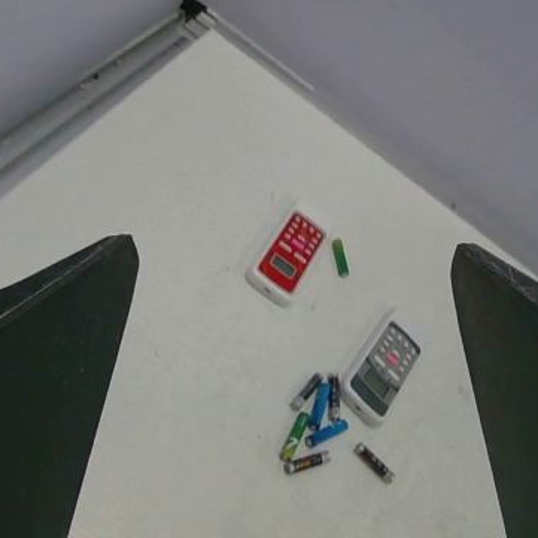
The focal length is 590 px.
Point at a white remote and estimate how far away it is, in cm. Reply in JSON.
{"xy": [379, 373], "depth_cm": 56.6}
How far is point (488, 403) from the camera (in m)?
0.119
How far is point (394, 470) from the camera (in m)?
0.530
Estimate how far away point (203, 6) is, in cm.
81.3
